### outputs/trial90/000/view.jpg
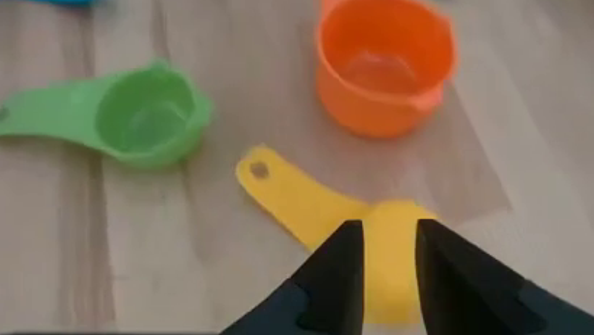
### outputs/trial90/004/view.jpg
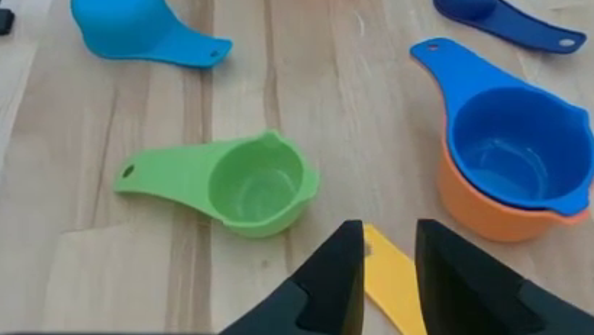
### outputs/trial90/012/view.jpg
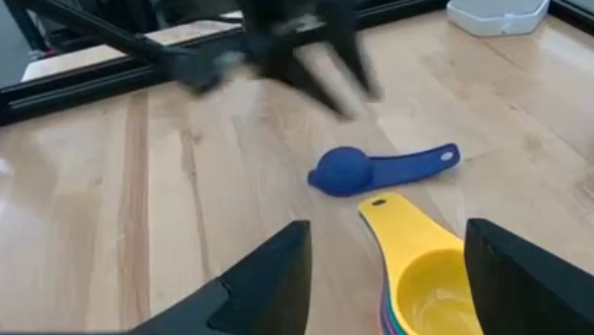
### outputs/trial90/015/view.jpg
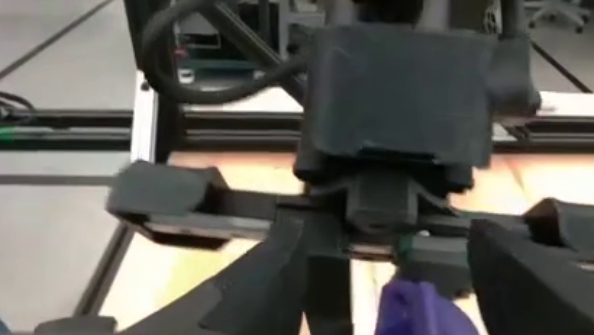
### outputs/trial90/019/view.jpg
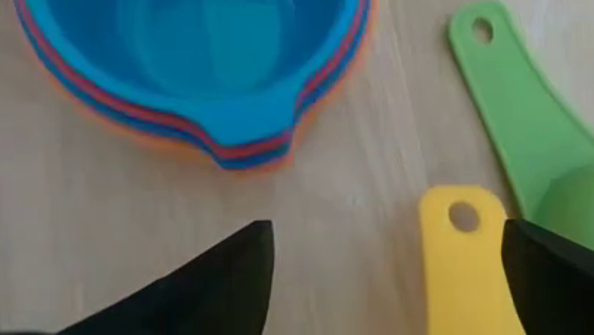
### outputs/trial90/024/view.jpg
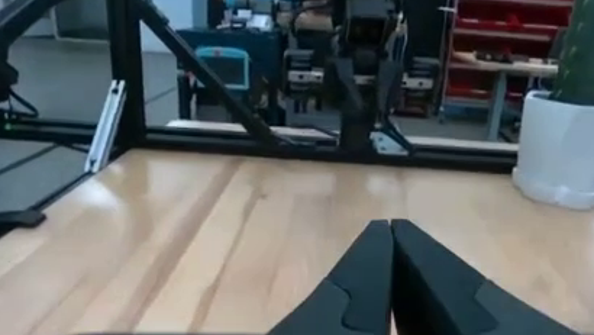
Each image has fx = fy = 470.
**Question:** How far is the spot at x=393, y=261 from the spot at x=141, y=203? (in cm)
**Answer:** 52.3 cm

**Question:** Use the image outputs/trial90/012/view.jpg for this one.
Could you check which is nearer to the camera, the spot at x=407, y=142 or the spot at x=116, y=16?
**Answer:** The spot at x=407, y=142

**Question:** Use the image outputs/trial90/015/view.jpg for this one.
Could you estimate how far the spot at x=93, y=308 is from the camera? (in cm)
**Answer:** 39.8 cm

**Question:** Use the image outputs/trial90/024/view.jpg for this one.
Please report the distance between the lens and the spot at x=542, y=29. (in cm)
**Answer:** 361.4 cm

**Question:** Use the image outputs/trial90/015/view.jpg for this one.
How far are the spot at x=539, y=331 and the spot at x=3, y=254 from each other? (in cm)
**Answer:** 185.3 cm

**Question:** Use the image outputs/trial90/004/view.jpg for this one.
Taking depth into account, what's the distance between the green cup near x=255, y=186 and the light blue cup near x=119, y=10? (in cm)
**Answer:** 17.2 cm

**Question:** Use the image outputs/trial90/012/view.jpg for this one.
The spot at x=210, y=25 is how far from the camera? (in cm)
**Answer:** 71.2 cm

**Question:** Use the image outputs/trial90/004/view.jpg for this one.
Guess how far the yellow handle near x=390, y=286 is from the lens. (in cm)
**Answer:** 25.7 cm

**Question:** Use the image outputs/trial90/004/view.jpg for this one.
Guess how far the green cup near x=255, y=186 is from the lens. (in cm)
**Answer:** 29.5 cm

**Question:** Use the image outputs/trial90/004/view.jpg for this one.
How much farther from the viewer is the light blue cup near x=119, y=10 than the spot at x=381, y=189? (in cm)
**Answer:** 5.5 cm

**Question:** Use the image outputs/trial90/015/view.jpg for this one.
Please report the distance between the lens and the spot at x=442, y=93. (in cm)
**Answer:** 11.9 cm

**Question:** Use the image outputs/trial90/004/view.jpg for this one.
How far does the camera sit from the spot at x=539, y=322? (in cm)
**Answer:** 5.8 cm

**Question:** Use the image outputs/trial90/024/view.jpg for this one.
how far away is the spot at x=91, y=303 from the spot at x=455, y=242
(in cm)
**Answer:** 35.1 cm

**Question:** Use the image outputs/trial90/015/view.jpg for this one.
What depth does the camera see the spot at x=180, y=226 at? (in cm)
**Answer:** 16.7 cm

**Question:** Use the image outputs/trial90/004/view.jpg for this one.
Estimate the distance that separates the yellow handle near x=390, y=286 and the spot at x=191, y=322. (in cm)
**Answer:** 11.0 cm

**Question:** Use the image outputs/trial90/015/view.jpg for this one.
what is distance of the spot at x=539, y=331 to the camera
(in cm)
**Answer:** 7.2 cm

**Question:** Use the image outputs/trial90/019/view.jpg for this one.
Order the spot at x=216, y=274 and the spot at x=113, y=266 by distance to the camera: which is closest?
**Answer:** The spot at x=216, y=274

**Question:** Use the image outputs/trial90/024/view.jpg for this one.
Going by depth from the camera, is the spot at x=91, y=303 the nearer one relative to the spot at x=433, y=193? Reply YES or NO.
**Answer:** YES

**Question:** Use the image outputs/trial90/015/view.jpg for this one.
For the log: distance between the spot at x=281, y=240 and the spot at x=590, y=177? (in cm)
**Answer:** 55.7 cm

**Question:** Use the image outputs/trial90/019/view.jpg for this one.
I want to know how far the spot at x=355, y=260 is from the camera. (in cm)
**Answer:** 15.4 cm

